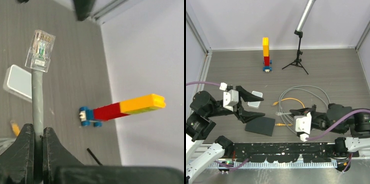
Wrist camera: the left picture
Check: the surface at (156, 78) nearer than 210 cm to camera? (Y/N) Y.
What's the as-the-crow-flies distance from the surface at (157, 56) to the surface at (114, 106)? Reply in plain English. A string stretched from the surface at (157, 56) to the surface at (114, 106) would measure 31.0 cm.
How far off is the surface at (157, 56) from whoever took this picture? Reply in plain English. The surface at (157, 56) appears at a camera distance of 86.5 cm.
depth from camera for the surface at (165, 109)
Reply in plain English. The surface at (165, 109) lies at roughly 82.0 cm from the camera.
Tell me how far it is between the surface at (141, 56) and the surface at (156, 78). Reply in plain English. Straight-line distance, the surface at (141, 56) to the surface at (156, 78): 10.8 cm.
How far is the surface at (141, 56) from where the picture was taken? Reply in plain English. The image puts the surface at (141, 56) at a depth of 90.2 cm.
